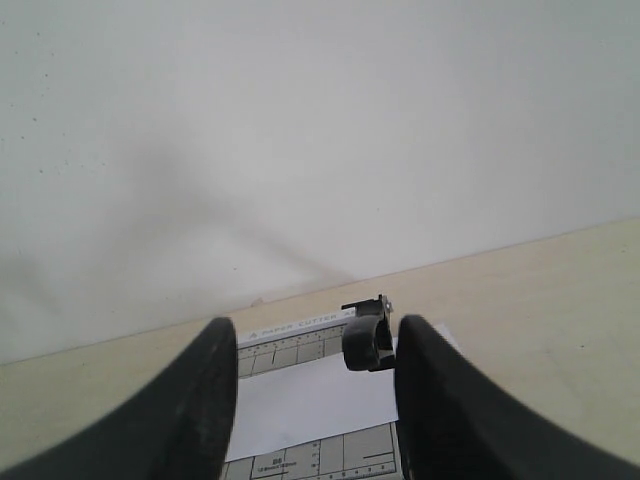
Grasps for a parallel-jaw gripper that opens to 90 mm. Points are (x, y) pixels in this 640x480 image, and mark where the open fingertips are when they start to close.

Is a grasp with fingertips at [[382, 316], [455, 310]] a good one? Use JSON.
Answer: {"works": false, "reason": "misses"}

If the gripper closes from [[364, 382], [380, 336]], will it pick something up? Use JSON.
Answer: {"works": false, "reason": "too_narrow"}

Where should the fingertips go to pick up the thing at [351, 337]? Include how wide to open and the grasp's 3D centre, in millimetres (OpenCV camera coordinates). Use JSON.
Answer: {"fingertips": [[341, 363], [406, 353]], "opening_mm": 39, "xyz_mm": [32, 82, 289]}

